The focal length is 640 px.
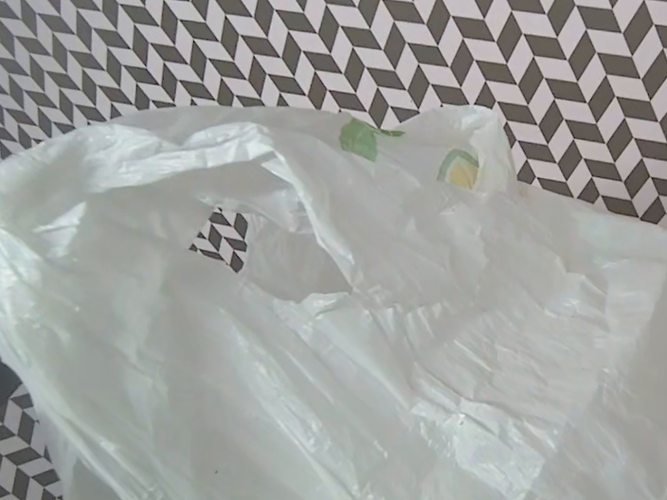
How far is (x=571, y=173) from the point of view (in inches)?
21.05

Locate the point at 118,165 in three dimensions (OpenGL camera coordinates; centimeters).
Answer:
(-7.2, 2.8, -23.7)

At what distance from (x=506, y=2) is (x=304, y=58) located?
0.188 metres

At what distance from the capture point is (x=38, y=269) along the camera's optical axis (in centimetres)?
21.4

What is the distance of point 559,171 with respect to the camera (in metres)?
0.539

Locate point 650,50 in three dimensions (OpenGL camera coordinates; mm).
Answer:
(242, 142, -448)

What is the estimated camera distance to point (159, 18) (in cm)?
61.0

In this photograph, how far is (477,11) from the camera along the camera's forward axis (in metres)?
0.487

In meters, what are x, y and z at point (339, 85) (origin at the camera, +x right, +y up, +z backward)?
(0.011, 0.140, -0.580)

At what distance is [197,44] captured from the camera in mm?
614

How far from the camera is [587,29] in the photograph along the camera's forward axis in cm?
46.0

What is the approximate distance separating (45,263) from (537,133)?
42.0cm

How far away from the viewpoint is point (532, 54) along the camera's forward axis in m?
0.489

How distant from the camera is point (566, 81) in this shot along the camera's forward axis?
19.32 inches
